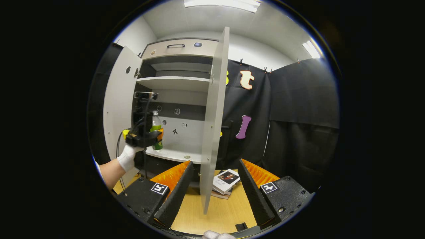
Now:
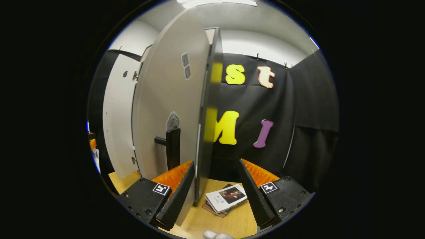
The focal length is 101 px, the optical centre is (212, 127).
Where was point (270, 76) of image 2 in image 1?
[250, 79]
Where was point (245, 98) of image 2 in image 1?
[228, 98]
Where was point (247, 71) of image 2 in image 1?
[231, 74]
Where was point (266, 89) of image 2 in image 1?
[245, 90]
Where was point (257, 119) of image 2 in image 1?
[238, 115]
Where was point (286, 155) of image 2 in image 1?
[265, 144]
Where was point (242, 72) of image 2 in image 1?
[227, 75]
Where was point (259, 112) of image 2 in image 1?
[239, 109]
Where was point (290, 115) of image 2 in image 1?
[265, 111]
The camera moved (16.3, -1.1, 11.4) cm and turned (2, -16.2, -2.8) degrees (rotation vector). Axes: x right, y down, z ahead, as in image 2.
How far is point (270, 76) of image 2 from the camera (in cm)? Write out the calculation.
Match in image 1: (250, 79)
Lens distortion: too large to triangulate
Depth by eye ≈ 70.0 cm
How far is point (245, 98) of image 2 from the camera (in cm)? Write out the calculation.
Match in image 1: (228, 98)
Lens distortion: too large to triangulate
Depth by eye ≈ 78.5 cm
